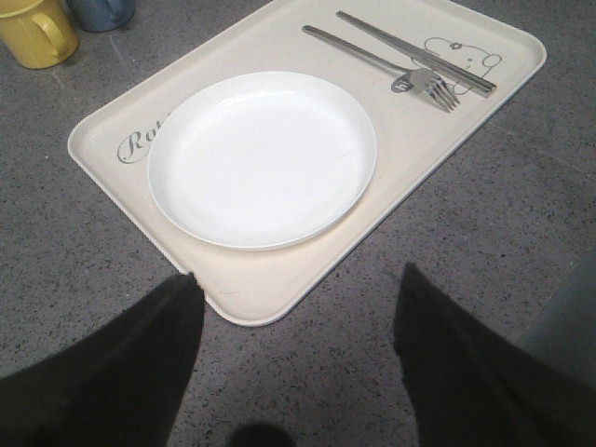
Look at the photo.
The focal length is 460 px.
Which has the larger distance to the camera, point x=304, y=286 or point x=397, y=79?
Answer: point x=397, y=79
Is it point x=173, y=342 or point x=444, y=42 that's farther from the camera?
Answer: point x=444, y=42
Which lies at the greater depth: point x=296, y=72 or point x=216, y=353?
Answer: point x=296, y=72
How far does the camera sit from point x=342, y=193?
Answer: approx. 355 mm
